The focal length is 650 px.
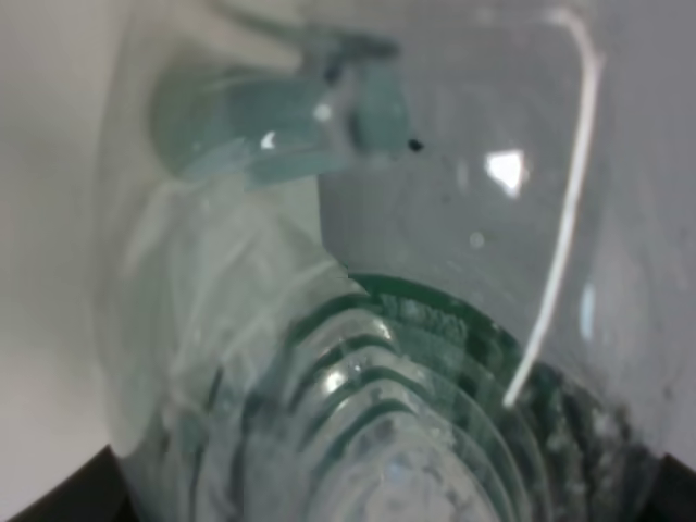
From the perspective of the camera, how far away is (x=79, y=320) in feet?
0.762

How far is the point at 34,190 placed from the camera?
0.225 meters

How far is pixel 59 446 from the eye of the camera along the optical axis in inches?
8.26

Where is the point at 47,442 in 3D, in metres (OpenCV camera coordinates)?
(-0.093, 0.055, 0.206)

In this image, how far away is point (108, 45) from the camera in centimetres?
26.9

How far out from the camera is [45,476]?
0.667ft

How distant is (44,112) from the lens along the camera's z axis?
235 mm

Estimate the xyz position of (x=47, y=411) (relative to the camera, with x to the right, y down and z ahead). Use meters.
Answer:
(-0.094, 0.046, 0.209)

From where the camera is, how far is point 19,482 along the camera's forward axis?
19.4 centimetres

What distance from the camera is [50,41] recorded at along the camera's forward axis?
0.242m

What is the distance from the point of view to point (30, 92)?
230mm
